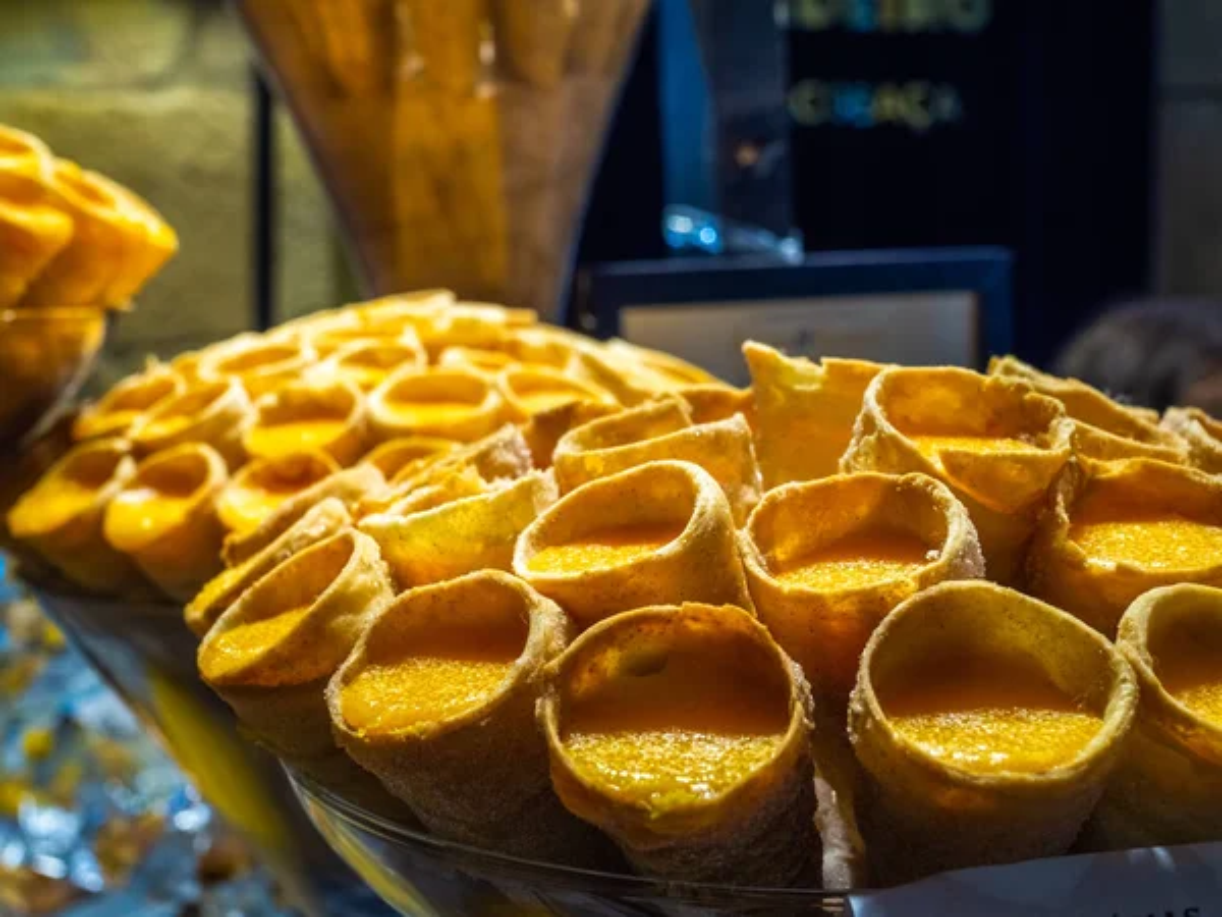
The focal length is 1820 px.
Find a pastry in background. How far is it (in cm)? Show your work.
Pixel: (850, 563)
Endpoints: (764, 624), (950, 492)
Size in pixels = √((950 − 764)² + (624 − 492)²) = 228 px
Actual size ≈ 4.3 cm
Distance from the camera = focal length × actual size ÷ size in pixels = 1820 × 4.3 ÷ 228 = 34.3 cm
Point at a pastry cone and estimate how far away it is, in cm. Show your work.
Pixel: (982, 730)
Endpoints: (884, 883), (1060, 612)
Size in pixels = √((1060 − 884)² + (883 − 612)²) = 323 px
Actual size ≈ 5.4 cm
Distance from the camera = focal length × actual size ÷ size in pixels = 1820 × 5.4 ÷ 323 = 30.4 cm
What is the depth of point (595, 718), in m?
0.316
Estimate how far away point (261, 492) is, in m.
0.499
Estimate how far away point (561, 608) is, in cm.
33.9
